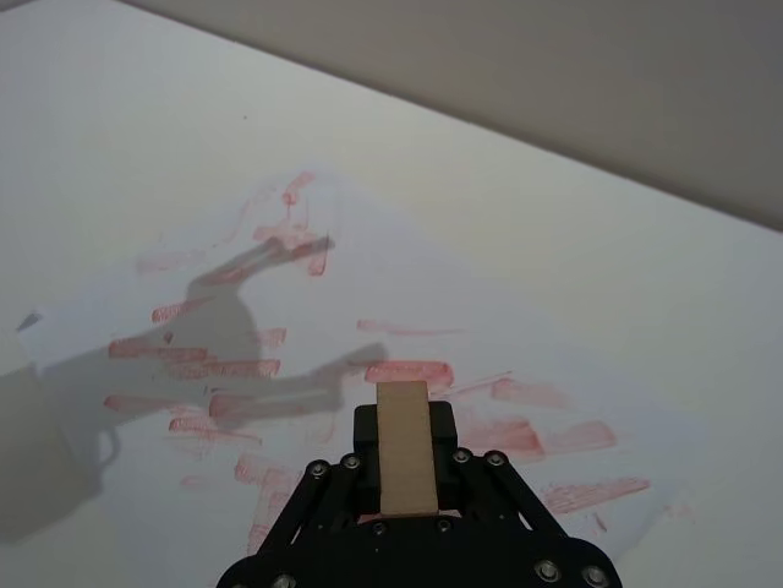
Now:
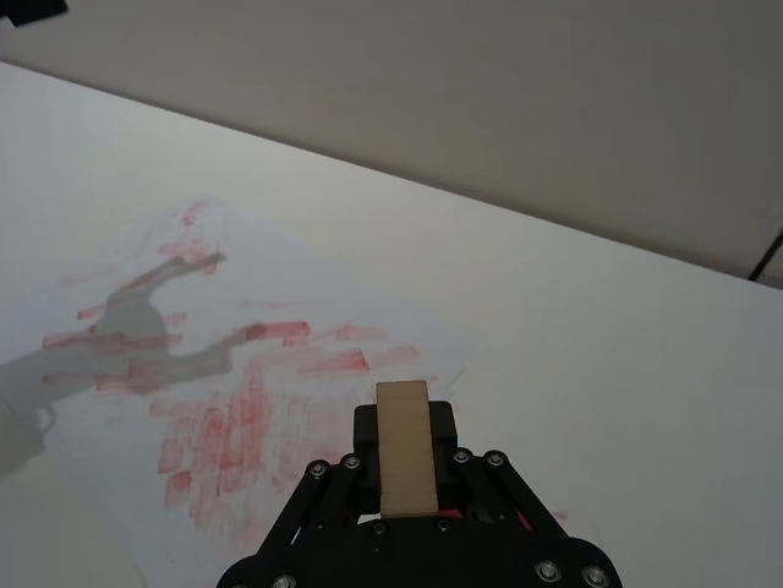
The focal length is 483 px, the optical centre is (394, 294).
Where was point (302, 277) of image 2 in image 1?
[439, 293]
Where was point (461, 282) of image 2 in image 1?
[667, 326]
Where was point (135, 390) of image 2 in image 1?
[217, 436]
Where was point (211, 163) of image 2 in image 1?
[318, 123]
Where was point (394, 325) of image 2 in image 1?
[572, 383]
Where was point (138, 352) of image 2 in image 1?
[224, 379]
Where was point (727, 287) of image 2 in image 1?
out of view
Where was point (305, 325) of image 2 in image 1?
[446, 369]
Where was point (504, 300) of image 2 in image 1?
[736, 363]
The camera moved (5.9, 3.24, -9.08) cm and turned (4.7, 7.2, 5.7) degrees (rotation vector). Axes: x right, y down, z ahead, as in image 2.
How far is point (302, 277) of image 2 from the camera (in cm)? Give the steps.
Same point in image 1: (439, 293)
Lens distortion: small
Without the rotation = (439, 293) rotated by (-4.7, -7.2, -5.7) degrees = (380, 331)
Shift in x = 380 - 302 = 78 px
Pixels from centre = 380 - 394 = -14 px
Depth = (focal length · move right - pixels from centre · move ahead) / shift = (483 · 5.9 - (-14) · (-9.08)) / 78 = (2849.7 - 127.12) / 78 = 2722.58 / 78 = 34.9 cm
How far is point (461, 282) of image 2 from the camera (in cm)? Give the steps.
Same point in image 1: (667, 326)
Lens distortion: small
Without the rotation = (667, 326) rotated by (-4.7, -7.2, -5.7) degrees = (597, 340)
Shift in x = 597 - 461 = 136 px
Pixels from centre = 597 - 394 = 203 px
Depth = (focal length · move right - pixels from centre · move ahead) / shift = (483 · 5.9 - 203 · (-9.08)) / 136 = (2849.7 - (-1843.24)) / 136 = 4692.94 / 136 = 34.5 cm
